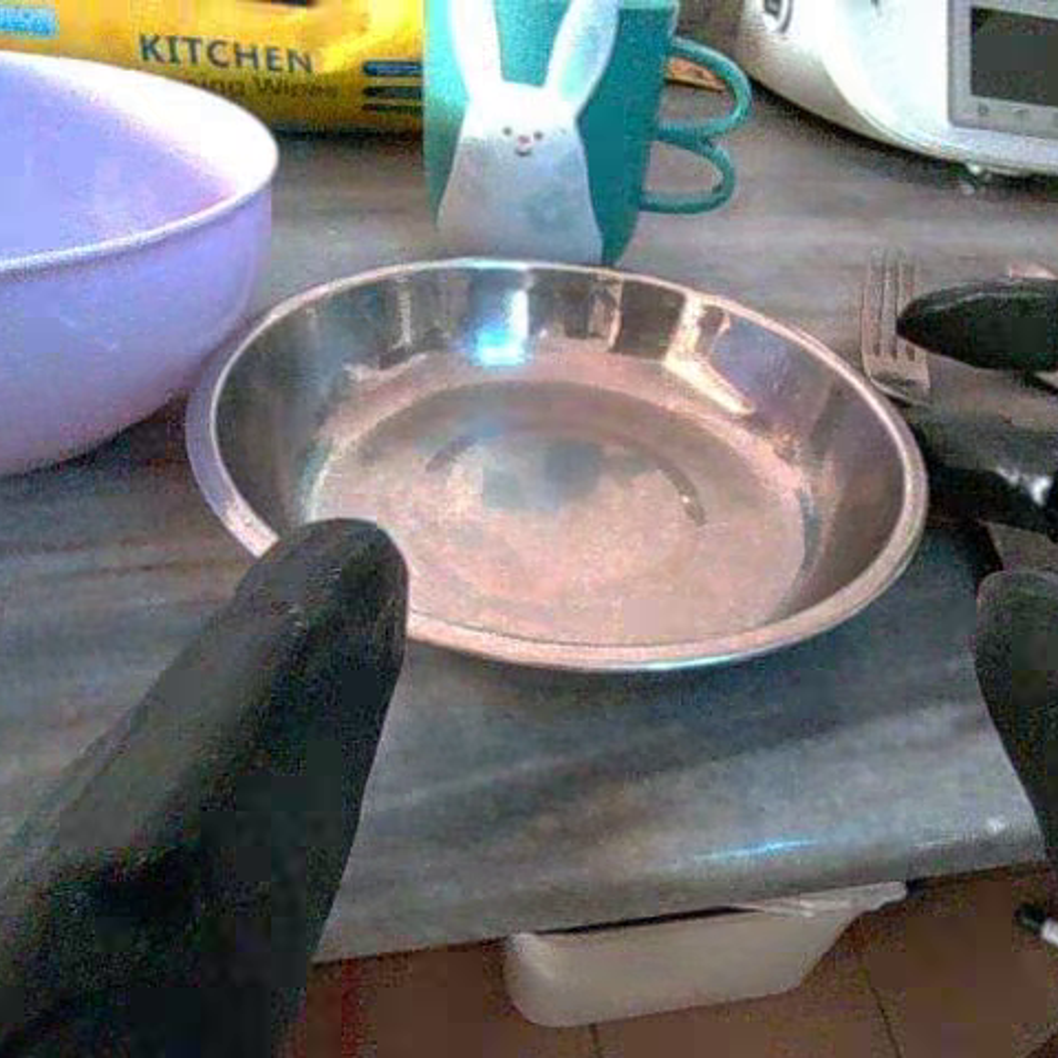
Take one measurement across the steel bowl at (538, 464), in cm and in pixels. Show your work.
Real span ≈ 15.5 cm
Edge pixels: (187, 425), (925, 507)
Span in pixels = √((925 − 187)² + (507 − 425)²) = 743 px
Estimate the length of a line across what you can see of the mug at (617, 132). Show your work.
Real span ≈ 9.9 cm
Edge pixels: (426, 132), (724, 132)
Span in pixels = 724 − 426 = 298 px
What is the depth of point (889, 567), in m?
0.17
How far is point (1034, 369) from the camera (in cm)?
29.3
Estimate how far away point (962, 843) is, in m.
0.17
